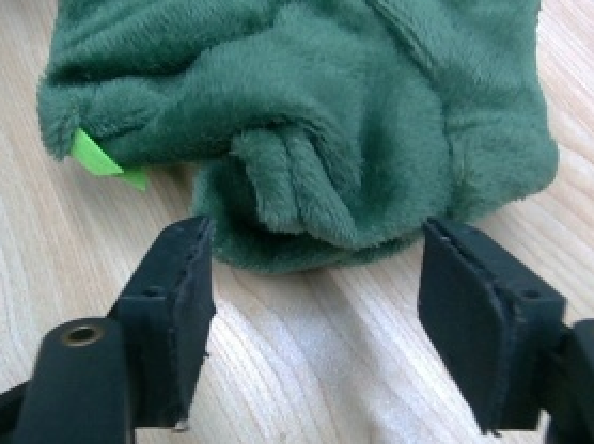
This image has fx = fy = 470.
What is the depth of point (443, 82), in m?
0.120
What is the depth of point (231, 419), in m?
0.131
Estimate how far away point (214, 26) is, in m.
0.126
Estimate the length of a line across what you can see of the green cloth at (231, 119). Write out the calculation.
Actual span ≈ 13.9 cm
Edges: (41, 119), (545, 119)
Apparent span = 545 − 41 = 504 px
